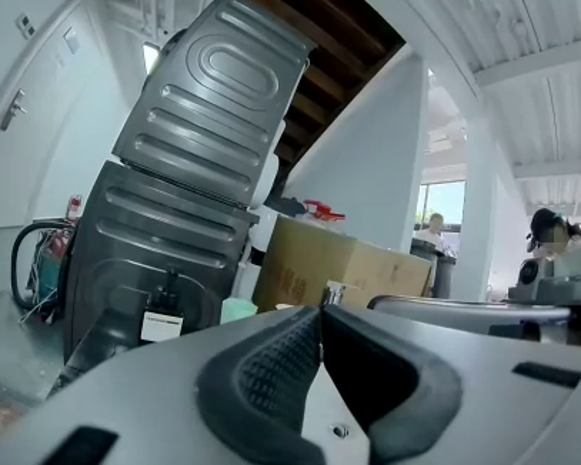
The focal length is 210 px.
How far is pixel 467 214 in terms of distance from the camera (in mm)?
1407

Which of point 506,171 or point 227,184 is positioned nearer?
point 227,184

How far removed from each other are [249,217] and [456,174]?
3.93 m

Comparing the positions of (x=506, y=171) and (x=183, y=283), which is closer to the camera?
(x=183, y=283)

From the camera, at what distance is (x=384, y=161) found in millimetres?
1285

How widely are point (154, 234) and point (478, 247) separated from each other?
6.392 feet

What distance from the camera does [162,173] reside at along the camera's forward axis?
1.936ft

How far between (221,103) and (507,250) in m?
4.59

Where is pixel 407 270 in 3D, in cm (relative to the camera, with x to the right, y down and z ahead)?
(43.6, 15.3, 74.2)

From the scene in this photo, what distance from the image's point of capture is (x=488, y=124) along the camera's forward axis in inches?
50.31

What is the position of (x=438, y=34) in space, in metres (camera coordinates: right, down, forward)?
(0.973, -1.315, 0.868)

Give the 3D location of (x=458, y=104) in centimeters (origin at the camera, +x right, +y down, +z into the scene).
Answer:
(149.7, -111.9, 136.2)

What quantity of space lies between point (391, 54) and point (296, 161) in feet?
4.52

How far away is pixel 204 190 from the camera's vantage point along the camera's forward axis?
2.142ft

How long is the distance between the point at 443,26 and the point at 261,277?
203.0 centimetres

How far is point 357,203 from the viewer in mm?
1427

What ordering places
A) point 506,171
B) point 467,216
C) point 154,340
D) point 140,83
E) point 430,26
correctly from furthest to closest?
point 140,83
point 506,171
point 467,216
point 430,26
point 154,340

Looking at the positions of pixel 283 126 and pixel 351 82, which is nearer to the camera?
pixel 283 126

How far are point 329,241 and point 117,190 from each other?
0.66 m

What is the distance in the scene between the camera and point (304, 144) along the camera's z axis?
203.3 centimetres

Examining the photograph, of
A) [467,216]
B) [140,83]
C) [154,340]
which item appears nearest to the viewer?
[154,340]

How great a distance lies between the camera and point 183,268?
2.129ft

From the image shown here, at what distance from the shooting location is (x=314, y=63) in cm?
142.5
